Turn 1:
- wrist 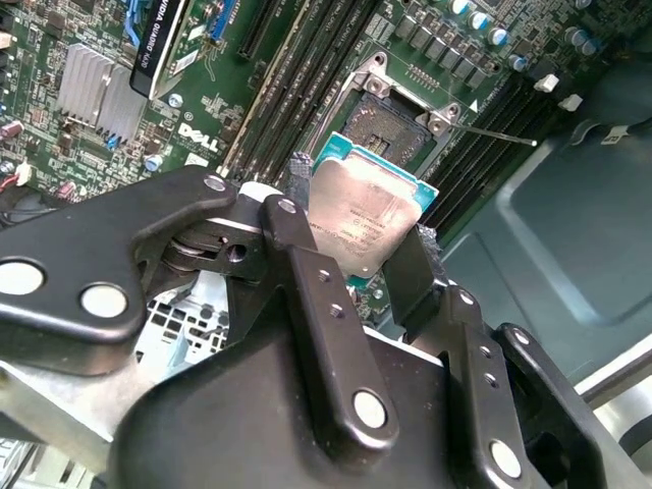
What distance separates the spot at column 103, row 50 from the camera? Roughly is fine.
around 0.23m
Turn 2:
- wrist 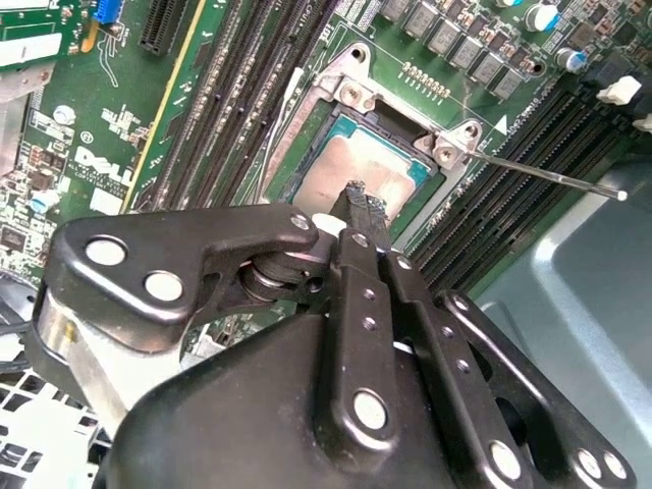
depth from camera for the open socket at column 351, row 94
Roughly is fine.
around 0.16m
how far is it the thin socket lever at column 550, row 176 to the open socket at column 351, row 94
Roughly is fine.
around 0.08m
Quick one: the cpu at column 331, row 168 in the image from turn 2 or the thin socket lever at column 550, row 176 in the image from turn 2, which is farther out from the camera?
the cpu
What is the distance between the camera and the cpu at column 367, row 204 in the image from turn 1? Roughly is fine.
around 0.14m
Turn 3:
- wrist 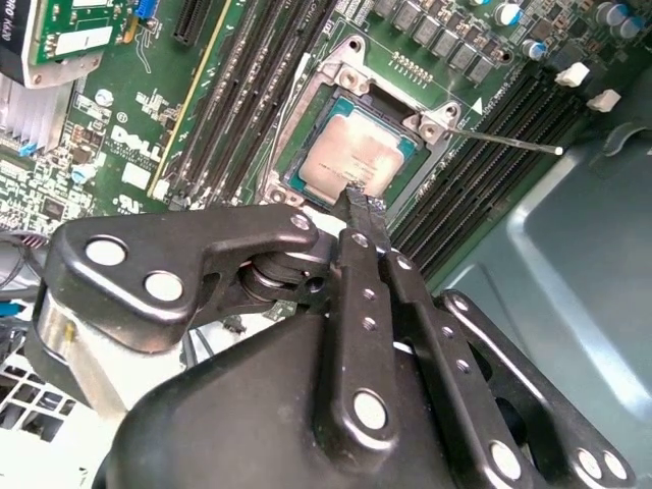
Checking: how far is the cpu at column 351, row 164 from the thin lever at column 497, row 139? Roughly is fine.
around 0.07m
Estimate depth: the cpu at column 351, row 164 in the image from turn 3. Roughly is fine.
around 0.20m
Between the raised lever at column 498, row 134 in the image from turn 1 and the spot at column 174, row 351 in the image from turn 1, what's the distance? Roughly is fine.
around 0.26m
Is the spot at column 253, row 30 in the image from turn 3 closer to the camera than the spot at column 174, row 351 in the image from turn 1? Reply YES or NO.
YES
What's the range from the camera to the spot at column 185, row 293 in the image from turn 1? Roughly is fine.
around 0.34m
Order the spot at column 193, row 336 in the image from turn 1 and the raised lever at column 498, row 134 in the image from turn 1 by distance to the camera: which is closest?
the raised lever at column 498, row 134 in the image from turn 1
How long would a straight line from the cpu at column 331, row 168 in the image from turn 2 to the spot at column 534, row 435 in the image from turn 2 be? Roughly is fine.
around 0.12m
